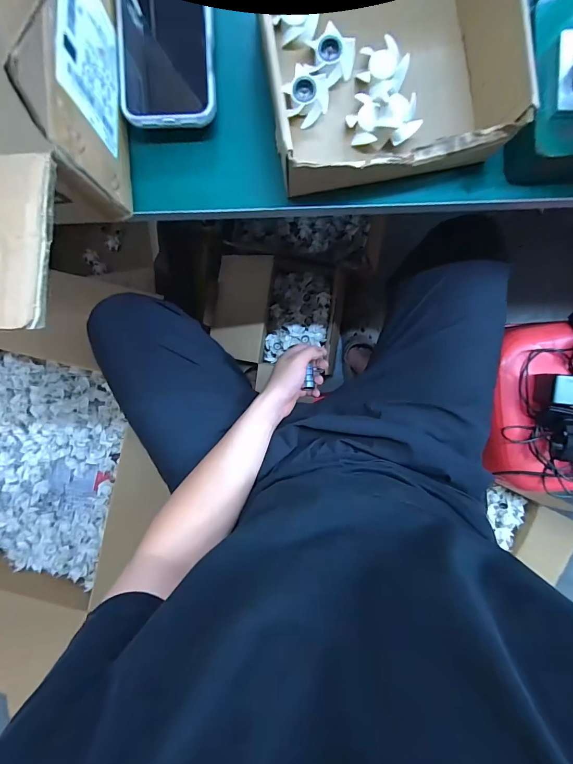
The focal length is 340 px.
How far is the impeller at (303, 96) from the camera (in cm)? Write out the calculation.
Opposite edges: (305, 64), (304, 129)
Real size ≈ 6.1 cm
Apparent size = √((305 - 304)² + (129 - 64)²) = 65 px
Depth = focal length × real size / apparent size = 340 × 6.1 / 65 = 31.9 cm
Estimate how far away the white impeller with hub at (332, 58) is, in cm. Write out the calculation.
Opposite edges: (329, 21), (329, 88)
Real size ≈ 6.2 cm
Apparent size = 88 - 21 = 67 px
Depth = focal length × real size / apparent size = 340 × 6.2 / 67 = 31.5 cm
